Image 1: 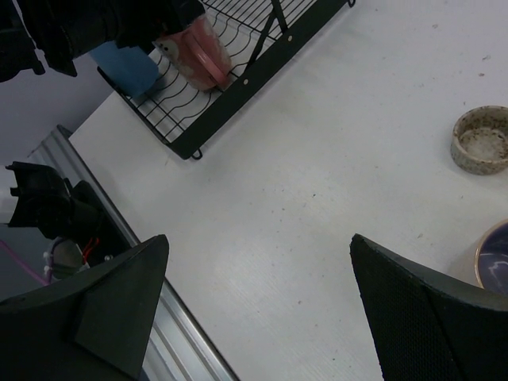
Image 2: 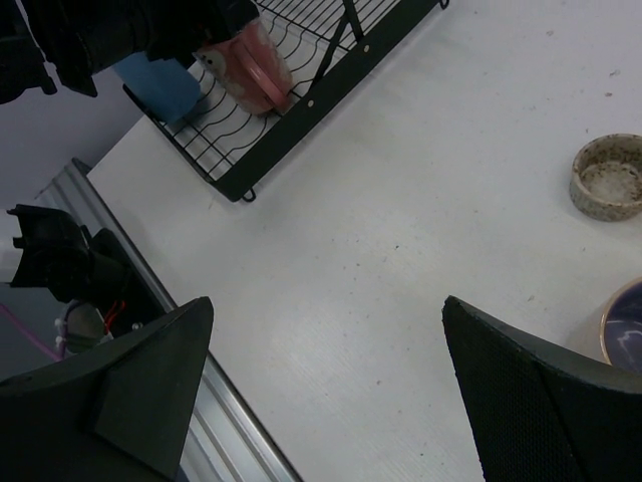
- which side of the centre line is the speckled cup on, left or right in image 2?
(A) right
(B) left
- A
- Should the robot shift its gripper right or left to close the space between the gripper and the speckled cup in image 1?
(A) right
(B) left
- A
